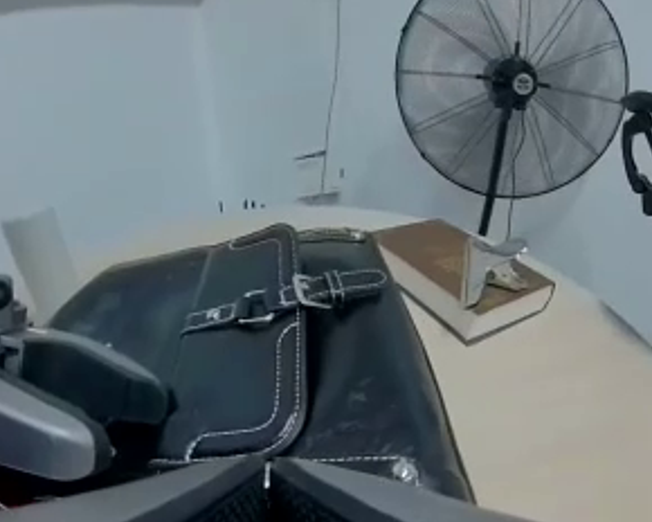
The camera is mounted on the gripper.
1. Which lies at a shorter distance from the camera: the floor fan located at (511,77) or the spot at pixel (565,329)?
the spot at pixel (565,329)
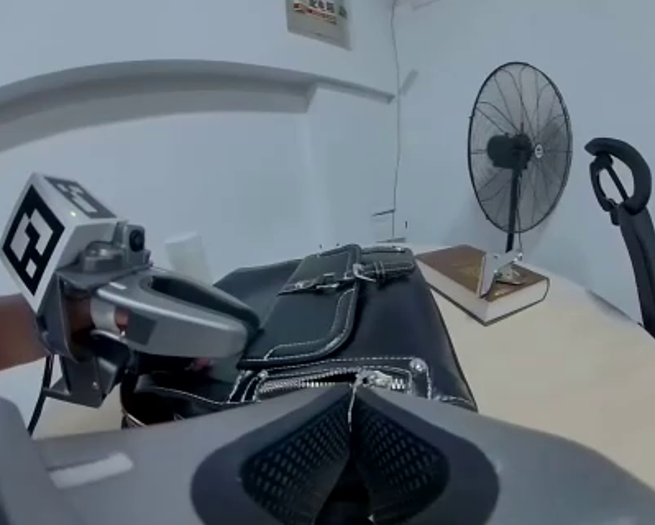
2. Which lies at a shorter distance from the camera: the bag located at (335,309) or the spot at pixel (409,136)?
the bag located at (335,309)
